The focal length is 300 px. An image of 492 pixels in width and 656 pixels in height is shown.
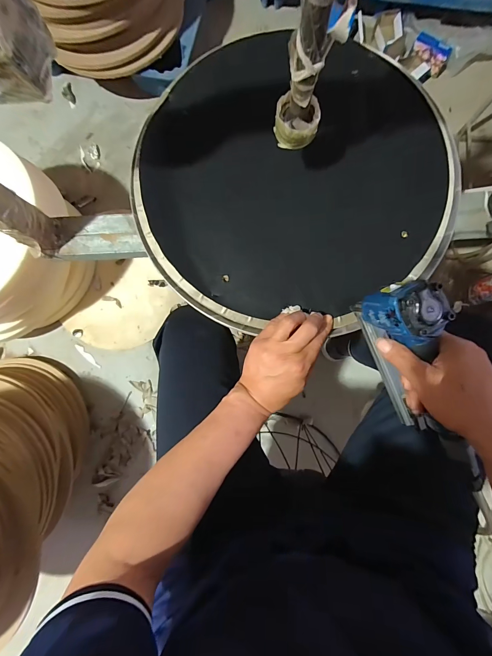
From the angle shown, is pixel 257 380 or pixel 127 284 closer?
pixel 257 380

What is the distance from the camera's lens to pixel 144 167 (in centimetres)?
43.4

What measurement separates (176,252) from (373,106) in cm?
36.9

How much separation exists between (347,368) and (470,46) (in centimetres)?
124.8

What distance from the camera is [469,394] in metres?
0.277

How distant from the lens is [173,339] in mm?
483

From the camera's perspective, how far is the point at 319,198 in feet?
1.493

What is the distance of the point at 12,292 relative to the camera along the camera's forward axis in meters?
0.783

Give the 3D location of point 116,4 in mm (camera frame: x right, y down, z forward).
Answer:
(-363, -907, 846)

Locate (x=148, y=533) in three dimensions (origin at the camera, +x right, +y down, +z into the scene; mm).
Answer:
(-97, 205, 301)

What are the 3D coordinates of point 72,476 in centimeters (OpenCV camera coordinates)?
(-51.4, 43.9, 89.4)

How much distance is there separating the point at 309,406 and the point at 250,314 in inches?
25.19

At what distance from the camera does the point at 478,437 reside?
276 mm

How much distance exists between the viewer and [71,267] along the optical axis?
0.925 meters

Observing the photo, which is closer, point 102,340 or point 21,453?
point 21,453

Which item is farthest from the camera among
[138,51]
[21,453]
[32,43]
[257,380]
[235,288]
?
[138,51]

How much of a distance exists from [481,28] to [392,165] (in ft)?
3.918

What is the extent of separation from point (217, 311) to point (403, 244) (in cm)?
29.0

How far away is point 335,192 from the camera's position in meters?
0.457

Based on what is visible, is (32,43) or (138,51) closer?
(32,43)

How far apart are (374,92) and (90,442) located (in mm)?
1122

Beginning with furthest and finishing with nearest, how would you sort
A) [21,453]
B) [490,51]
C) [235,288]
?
1. [490,51]
2. [21,453]
3. [235,288]

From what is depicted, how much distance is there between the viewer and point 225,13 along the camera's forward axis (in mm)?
1097
